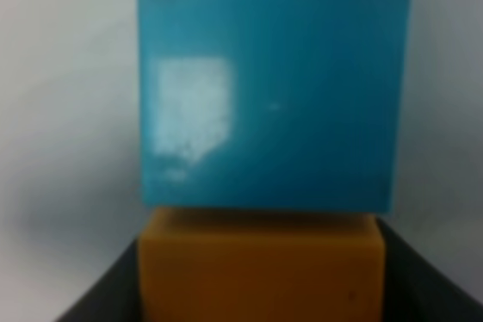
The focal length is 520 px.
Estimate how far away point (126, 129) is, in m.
0.139
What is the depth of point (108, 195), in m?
0.143
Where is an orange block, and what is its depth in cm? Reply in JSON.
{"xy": [214, 265], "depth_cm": 9.5}
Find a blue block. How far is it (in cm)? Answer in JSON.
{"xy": [274, 46], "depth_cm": 8.4}
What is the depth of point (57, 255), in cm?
14.8
